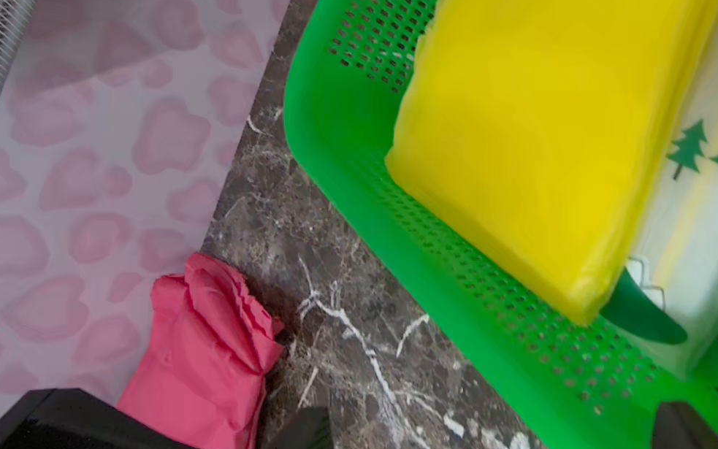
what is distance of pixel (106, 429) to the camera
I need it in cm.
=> 21.9 centimeters.
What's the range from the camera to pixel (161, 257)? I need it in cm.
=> 69.9 centimeters.
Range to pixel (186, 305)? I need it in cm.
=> 59.2 centimeters.
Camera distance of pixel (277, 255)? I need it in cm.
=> 53.9 centimeters.
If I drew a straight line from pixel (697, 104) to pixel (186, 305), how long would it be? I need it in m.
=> 0.530 meters.
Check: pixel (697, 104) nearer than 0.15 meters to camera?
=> No.
